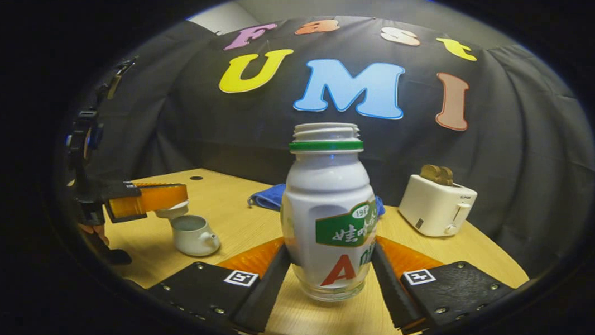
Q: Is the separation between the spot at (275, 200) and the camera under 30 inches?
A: Yes
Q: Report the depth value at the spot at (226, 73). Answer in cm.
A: 61 centimeters
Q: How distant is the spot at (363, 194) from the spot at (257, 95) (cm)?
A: 64 centimeters
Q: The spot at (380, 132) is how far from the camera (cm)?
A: 48 centimeters
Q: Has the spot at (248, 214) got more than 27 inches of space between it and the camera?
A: No
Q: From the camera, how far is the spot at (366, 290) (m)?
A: 0.14 meters
